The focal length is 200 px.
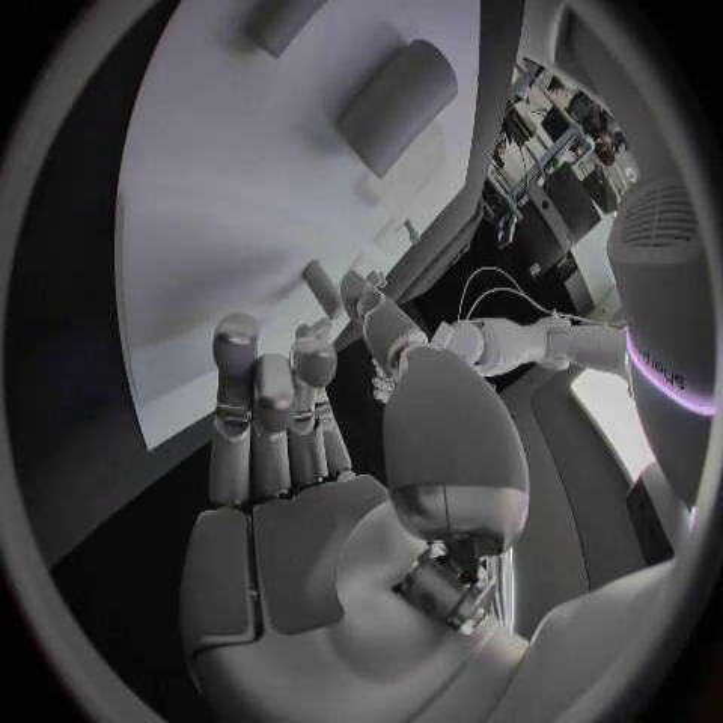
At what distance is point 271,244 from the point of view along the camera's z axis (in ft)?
0.36

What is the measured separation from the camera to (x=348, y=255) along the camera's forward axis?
8.07 inches

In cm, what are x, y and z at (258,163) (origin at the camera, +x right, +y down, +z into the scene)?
(-4.3, -6.9, 6.7)

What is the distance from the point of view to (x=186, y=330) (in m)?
0.09

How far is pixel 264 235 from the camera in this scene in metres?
0.10

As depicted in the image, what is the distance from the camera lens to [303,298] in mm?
202

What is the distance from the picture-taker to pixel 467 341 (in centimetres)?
39.4

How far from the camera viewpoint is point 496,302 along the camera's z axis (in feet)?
8.73

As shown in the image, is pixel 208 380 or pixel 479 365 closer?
pixel 208 380

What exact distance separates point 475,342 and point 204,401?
0.47 meters

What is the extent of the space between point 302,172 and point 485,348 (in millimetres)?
457

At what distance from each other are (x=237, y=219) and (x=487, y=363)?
0.49 m

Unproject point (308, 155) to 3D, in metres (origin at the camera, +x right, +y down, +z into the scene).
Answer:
(-0.025, -0.085, 0.083)

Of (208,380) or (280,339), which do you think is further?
(280,339)

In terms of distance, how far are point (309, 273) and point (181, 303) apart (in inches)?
3.52

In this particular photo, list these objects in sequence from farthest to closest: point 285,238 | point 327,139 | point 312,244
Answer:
point 312,244 → point 285,238 → point 327,139

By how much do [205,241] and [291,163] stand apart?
0.05m

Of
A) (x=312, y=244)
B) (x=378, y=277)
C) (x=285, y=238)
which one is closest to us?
(x=285, y=238)

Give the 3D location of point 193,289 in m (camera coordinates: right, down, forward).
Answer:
(-0.081, -0.028, 0.080)

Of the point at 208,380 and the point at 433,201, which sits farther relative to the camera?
the point at 433,201

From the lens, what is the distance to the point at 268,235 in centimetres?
10.2

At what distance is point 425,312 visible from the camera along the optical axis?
3.59 m

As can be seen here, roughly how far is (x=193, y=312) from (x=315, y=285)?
0.08 m
